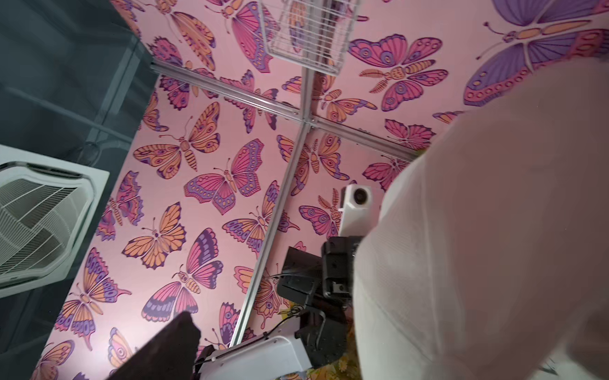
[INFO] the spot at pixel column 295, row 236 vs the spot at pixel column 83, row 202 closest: The spot at pixel column 295, row 236
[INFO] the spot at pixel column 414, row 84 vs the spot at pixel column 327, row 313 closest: The spot at pixel column 327, row 313
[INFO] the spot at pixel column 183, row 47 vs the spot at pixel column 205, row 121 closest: The spot at pixel column 183, row 47
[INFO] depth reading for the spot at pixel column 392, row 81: 0.519 m
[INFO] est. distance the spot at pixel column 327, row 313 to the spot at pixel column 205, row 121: 0.710 m
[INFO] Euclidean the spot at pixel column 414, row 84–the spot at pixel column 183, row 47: 0.627 m
